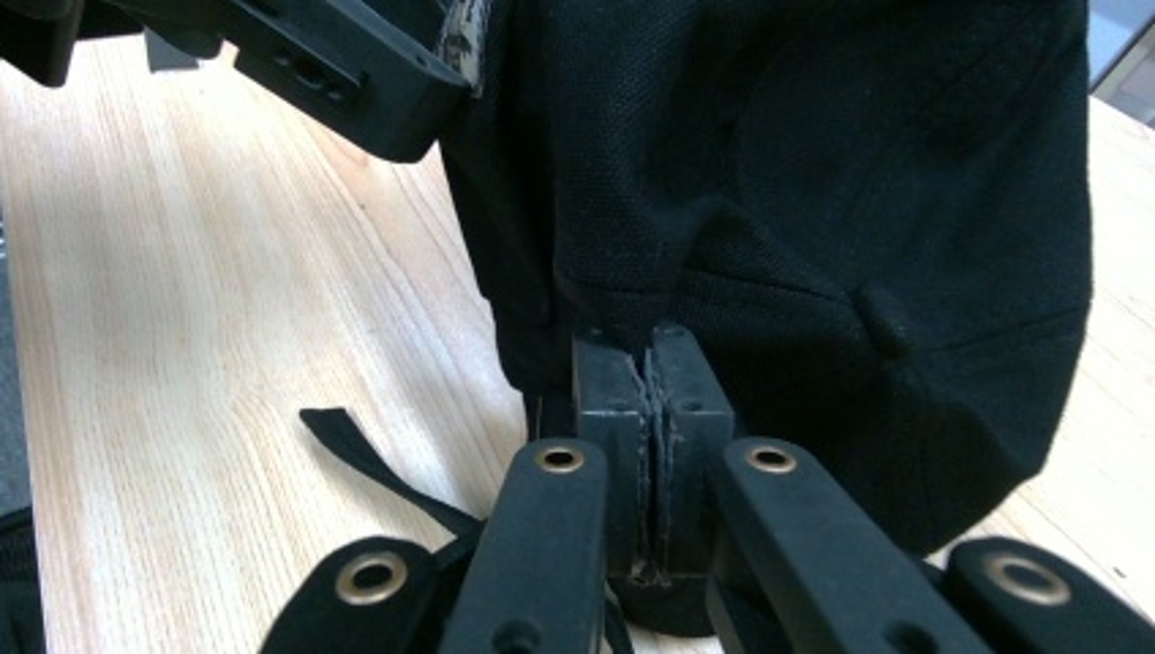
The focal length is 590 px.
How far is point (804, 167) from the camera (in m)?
0.13
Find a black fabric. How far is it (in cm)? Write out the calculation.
Position in the image: (780, 173)
Edges: (478, 276), (1088, 276)
Apparent size = 1088 - 478 = 610 px
Physical size ≈ 12.2 cm
Distance = focal length × physical size / apparent size = 590 × 12.2 / 610 = 11.8 cm
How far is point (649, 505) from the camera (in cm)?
8.4
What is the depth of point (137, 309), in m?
0.20
